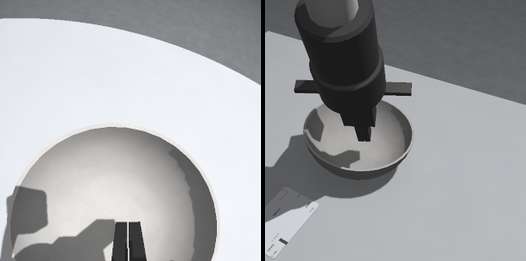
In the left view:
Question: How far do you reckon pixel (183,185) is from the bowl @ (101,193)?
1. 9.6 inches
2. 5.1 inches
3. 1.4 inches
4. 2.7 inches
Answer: 4

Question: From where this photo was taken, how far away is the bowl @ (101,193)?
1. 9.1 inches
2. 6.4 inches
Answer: 2

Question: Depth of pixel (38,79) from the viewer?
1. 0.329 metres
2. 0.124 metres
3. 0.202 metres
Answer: 3

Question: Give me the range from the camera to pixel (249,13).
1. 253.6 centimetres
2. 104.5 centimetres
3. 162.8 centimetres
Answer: 3

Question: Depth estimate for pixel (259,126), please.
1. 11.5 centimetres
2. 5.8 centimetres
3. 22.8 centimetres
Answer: 3

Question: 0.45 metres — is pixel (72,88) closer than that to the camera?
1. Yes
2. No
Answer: 1

